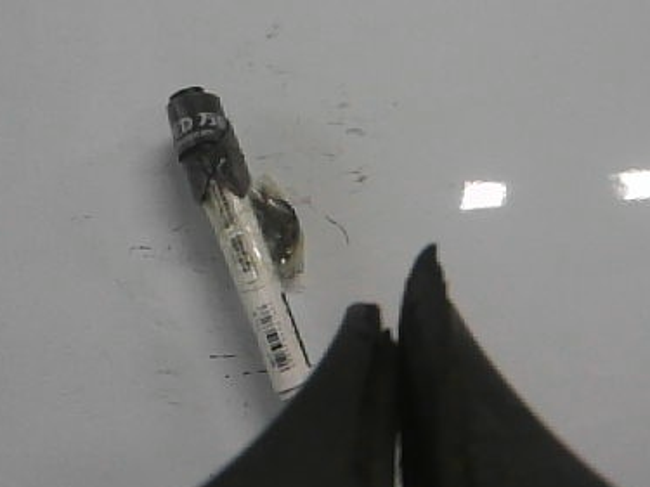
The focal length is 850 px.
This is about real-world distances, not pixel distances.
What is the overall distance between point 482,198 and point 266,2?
0.11 meters

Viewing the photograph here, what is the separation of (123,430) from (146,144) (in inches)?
4.19

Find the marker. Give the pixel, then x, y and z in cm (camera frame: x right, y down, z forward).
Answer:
(240,246), at (-3.0, 0.1, 30.6)

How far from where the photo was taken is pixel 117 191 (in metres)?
0.33

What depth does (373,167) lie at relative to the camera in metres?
0.33

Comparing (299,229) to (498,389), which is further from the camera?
(299,229)

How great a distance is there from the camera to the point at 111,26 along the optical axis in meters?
0.34

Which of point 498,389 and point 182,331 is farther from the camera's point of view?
point 182,331

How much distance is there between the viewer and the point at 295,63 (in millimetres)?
329

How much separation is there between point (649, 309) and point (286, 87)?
162 millimetres

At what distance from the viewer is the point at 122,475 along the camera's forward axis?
328 millimetres

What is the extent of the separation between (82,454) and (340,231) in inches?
4.86

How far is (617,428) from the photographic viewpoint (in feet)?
1.03

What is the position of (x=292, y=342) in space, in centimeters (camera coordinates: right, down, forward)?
(-1.2, 3.6, 31.6)

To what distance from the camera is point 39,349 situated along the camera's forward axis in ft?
1.09

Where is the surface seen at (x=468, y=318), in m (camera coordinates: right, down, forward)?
(0.054, 0.028, 0.319)

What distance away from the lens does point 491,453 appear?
0.266 ft
